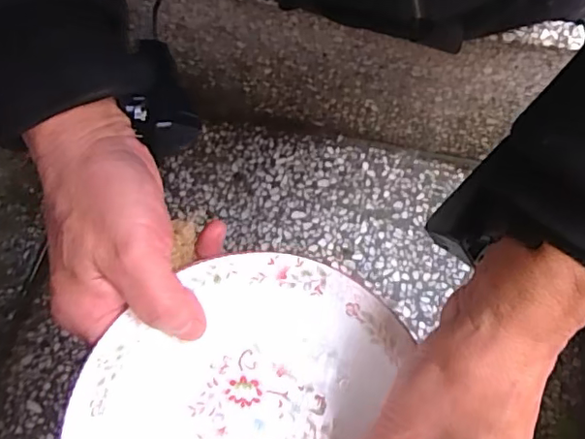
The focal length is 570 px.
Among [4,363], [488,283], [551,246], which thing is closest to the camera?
[551,246]

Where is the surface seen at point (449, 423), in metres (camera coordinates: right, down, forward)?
(0.067, 0.084, 0.242)

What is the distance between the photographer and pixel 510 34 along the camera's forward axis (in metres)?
0.439

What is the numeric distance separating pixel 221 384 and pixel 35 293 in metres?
0.416

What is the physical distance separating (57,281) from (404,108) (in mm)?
398

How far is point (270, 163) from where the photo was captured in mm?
656

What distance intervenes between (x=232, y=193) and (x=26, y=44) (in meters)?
0.381

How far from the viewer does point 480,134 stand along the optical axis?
57.7 centimetres

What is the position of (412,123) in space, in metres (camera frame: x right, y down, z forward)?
(0.128, -0.104, 0.588)

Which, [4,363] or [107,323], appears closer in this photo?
[107,323]

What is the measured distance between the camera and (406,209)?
0.622m

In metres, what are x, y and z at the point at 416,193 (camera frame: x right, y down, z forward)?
(0.141, -0.032, 0.626)

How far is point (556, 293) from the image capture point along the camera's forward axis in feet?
0.732

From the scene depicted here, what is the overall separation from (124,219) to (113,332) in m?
0.056

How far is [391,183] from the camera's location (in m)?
0.631

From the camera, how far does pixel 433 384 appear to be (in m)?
0.242

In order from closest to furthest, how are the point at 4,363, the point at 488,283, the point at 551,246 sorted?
1. the point at 551,246
2. the point at 488,283
3. the point at 4,363

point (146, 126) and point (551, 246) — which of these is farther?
point (146, 126)

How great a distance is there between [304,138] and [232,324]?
39.0cm

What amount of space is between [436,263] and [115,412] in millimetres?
408

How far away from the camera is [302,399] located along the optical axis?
0.298 m

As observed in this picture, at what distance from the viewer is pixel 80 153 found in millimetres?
271
